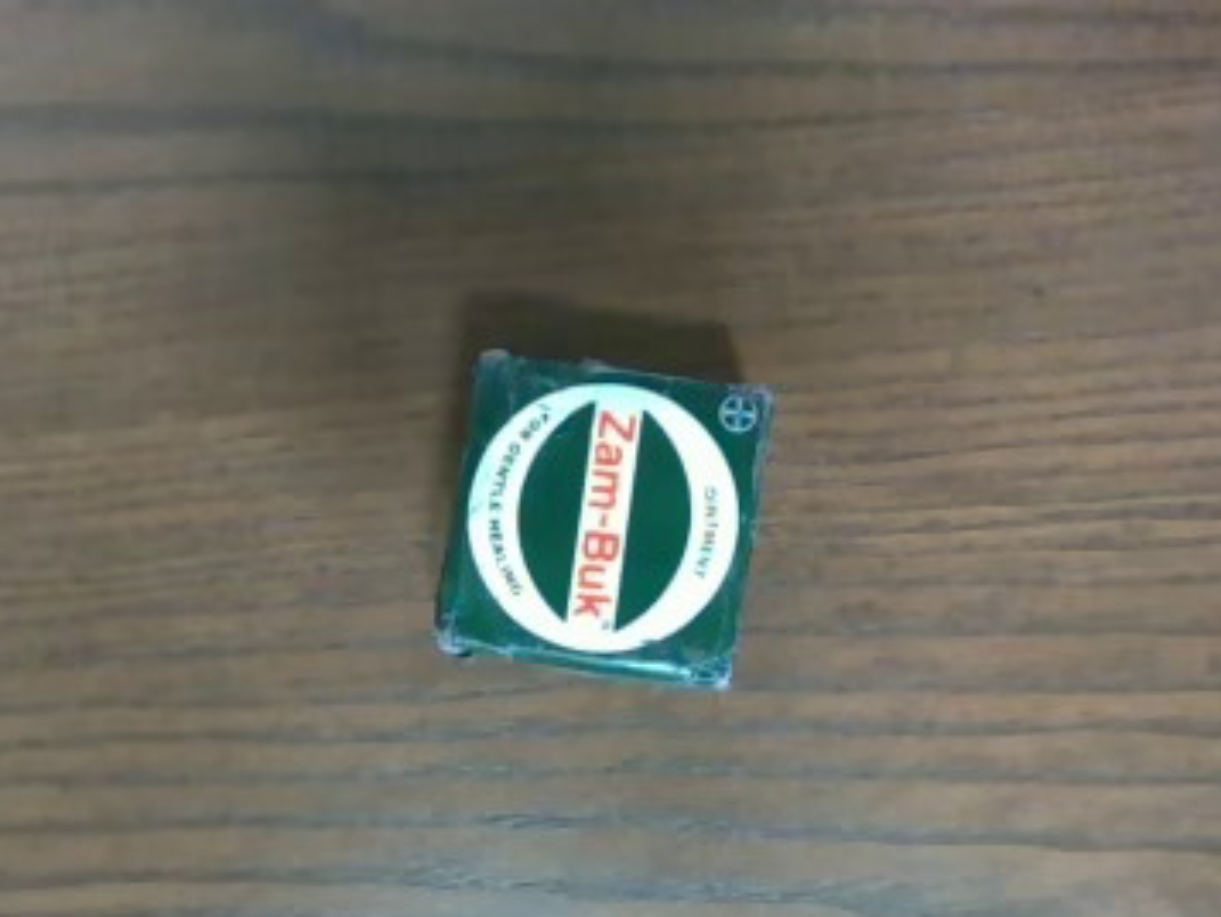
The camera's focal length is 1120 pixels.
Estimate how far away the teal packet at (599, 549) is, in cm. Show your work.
Actual size ≈ 6.2 cm
Endpoints: (583, 669), (624, 371)
Apparent size = √((624 - 583)² + (669 - 371)²) = 301 px
Depth = focal length × actual size / apparent size = 1120 × 6.2 / 301 = 23.1 cm
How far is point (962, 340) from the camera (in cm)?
25.3
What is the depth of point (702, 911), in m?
0.253
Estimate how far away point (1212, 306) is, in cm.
25.0
